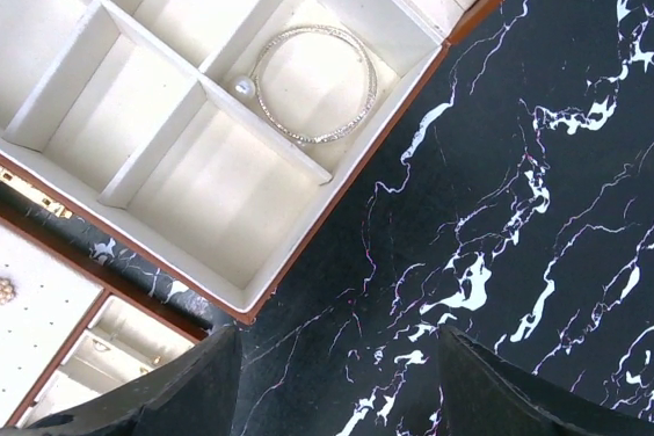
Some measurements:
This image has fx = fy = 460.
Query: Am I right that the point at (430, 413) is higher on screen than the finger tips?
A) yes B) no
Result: B
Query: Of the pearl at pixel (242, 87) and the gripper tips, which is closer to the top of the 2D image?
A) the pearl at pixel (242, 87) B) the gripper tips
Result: A
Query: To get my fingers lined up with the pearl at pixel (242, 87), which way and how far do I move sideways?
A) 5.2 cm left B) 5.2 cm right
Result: A
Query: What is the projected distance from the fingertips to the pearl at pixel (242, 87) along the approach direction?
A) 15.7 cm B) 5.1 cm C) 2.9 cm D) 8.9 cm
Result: A
